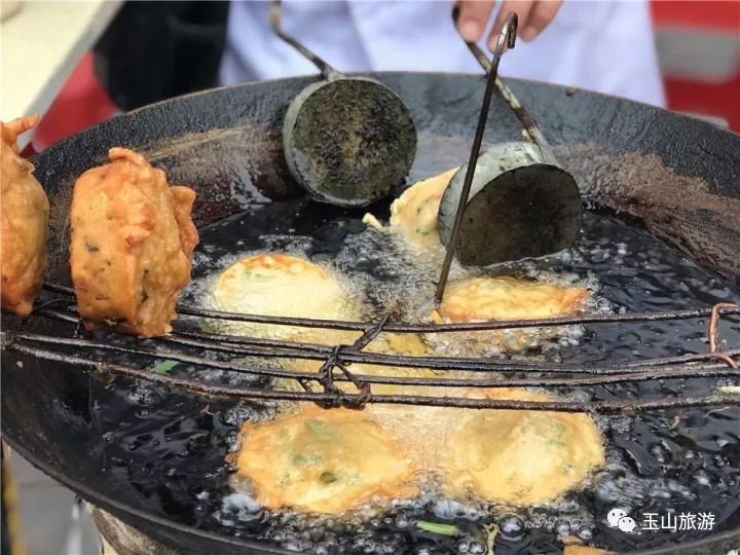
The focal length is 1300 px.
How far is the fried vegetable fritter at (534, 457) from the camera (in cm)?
63.4
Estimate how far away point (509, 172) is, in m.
0.77
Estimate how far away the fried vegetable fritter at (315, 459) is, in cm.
62.5
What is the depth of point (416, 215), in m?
0.81
